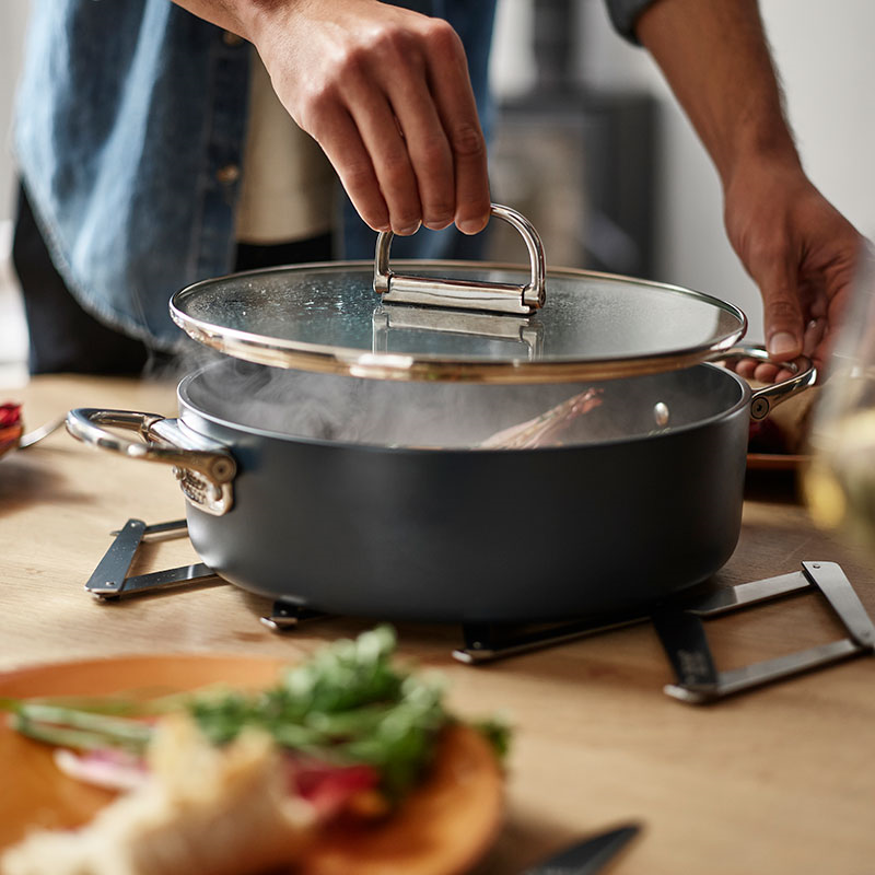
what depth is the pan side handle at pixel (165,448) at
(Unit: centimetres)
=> Around 76.2 centimetres.
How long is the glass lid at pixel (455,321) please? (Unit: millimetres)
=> Somewhere around 279 millimetres.
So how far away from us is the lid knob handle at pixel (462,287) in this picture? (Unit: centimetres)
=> Around 87.3 centimetres.
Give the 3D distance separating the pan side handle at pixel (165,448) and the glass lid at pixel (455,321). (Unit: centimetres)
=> The distance is about 16.7 centimetres.
